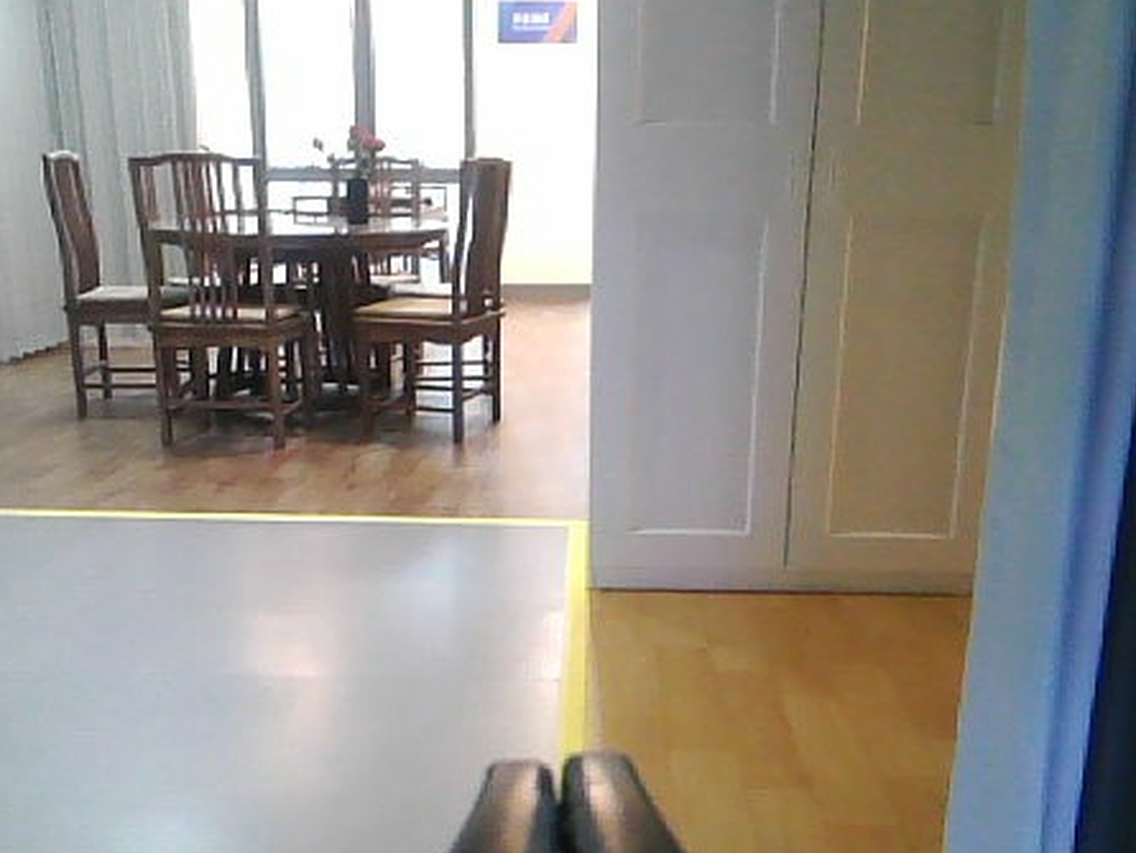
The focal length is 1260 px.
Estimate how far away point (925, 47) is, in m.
2.613
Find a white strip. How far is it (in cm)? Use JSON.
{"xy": [1045, 609], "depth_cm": 109.1}
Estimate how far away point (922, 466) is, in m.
2.887
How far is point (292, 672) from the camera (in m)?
2.535
